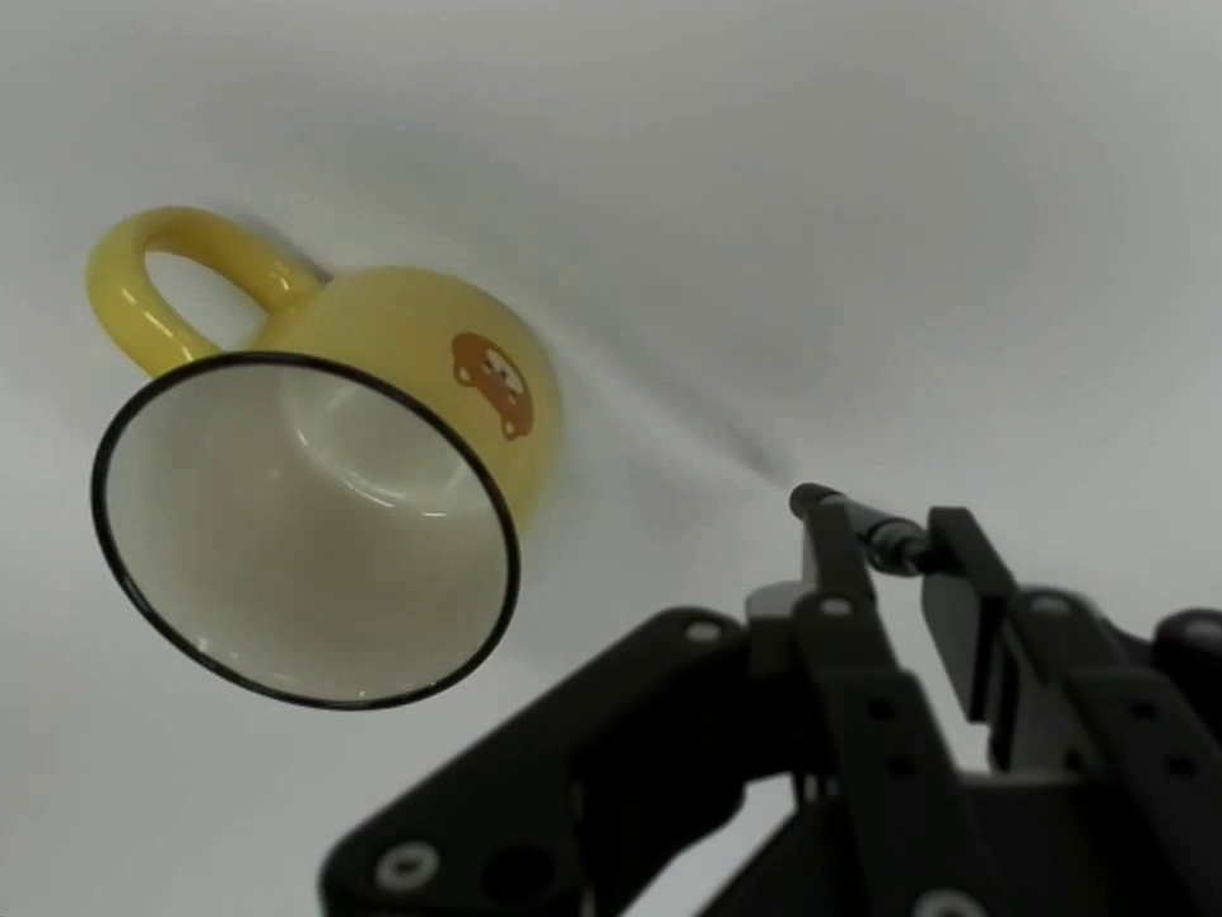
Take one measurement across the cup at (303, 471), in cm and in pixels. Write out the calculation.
Physical span ≈ 8.8 cm
Edge pixels: (112, 420), (520, 529)
Span in pixels = √((520 − 112)² + (529 − 420)²) = 422 px
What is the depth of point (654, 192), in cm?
25.6
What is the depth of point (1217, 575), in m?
0.312
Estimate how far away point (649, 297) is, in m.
0.271
